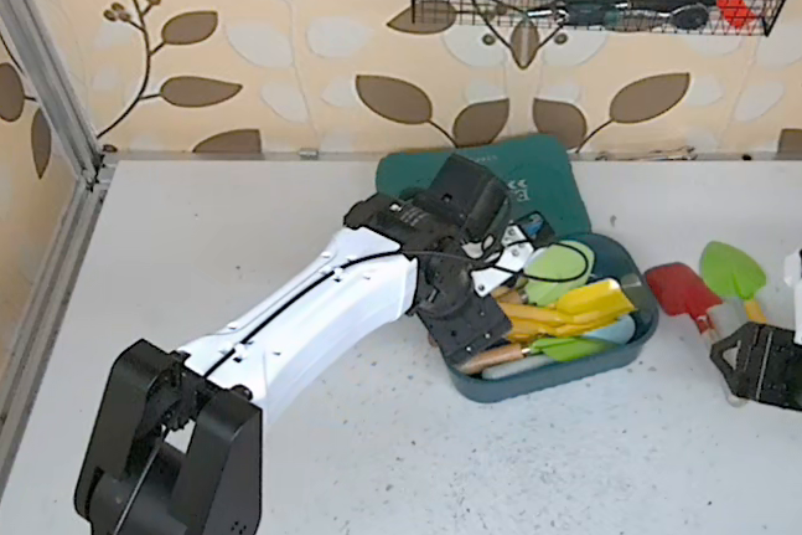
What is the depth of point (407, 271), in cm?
63.5
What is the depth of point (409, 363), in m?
1.04
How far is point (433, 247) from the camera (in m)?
0.66
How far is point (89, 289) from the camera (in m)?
1.12
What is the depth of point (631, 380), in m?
1.02
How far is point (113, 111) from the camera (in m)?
1.22
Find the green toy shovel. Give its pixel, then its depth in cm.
(734, 274), 108.0 cm
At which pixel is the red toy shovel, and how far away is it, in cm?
(676, 287), 108.8 cm
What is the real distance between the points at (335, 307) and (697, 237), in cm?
67.1
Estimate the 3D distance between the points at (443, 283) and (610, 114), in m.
0.60
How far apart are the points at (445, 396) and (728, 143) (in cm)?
55.0
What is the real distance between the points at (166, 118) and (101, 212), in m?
0.15
